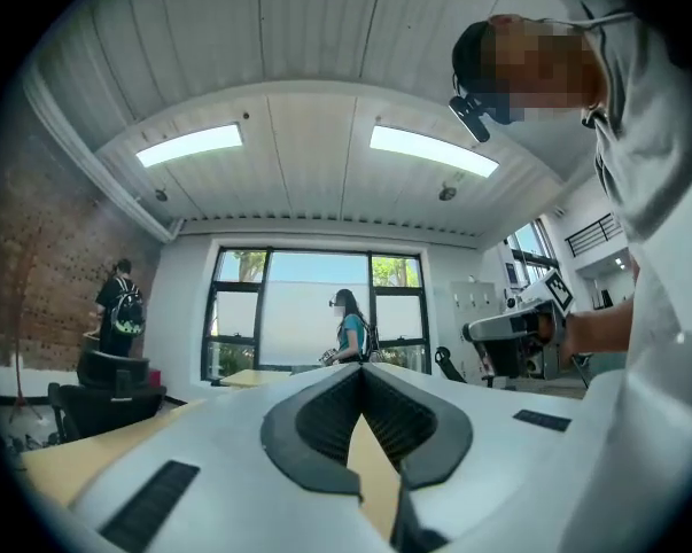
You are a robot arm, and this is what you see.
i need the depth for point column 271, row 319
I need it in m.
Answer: 2.491 m
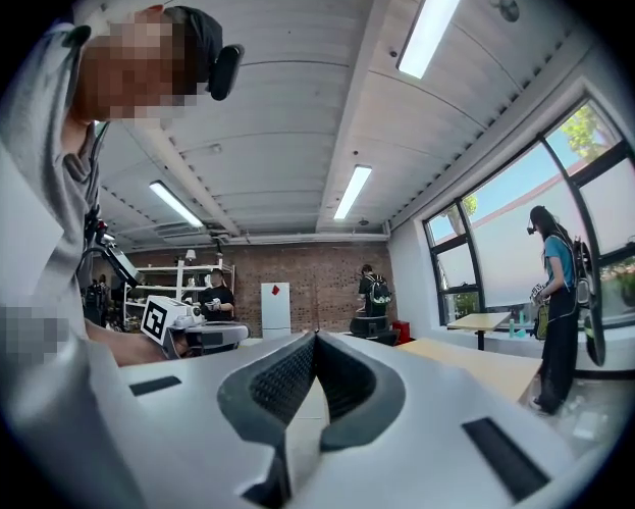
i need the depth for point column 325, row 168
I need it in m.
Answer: 1.965 m
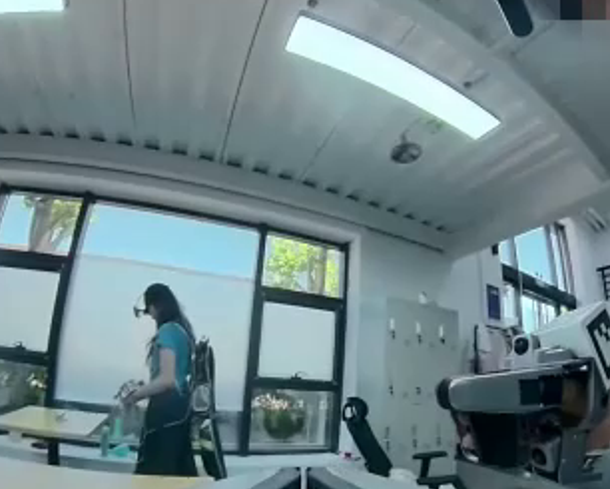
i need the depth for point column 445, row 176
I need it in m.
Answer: 2.594 m
